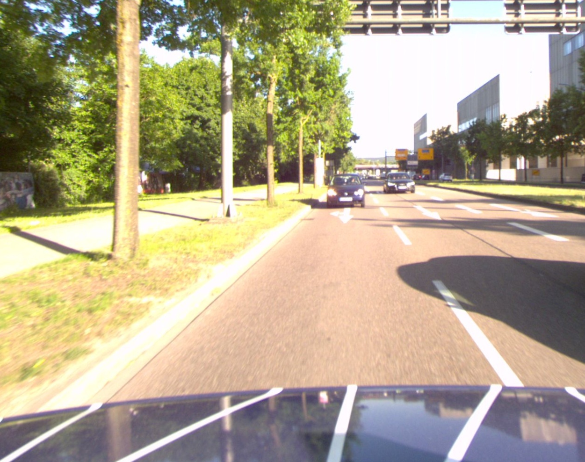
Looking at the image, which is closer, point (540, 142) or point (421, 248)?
point (421, 248)

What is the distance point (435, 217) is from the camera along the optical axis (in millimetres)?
13834

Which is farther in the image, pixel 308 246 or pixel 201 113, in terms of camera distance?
pixel 201 113

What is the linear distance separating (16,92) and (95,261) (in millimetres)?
10816

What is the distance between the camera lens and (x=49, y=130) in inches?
690

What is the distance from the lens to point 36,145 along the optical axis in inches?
657

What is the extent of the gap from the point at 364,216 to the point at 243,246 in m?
7.11

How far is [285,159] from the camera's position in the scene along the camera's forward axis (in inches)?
2725

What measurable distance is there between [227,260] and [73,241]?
4.73 m

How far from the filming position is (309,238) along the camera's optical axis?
10977 mm

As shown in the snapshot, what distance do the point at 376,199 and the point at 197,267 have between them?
1714 cm

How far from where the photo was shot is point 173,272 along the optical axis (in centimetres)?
678

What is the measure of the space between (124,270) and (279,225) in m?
6.06

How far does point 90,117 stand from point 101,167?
3651 mm

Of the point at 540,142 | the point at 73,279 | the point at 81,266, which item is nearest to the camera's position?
the point at 73,279

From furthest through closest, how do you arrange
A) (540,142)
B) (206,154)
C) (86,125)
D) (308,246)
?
(540,142)
(206,154)
(86,125)
(308,246)

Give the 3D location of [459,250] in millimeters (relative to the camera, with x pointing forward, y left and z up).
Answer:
(8278, -3378, -401)

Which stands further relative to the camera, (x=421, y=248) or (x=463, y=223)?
(x=463, y=223)

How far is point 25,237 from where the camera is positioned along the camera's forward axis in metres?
11.1

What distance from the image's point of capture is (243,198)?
2335 centimetres

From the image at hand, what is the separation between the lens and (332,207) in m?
18.4

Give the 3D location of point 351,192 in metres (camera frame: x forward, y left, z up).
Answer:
(17.35, -2.52, 1.60)

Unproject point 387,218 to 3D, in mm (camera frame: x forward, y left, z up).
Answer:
(14169, -3286, 405)
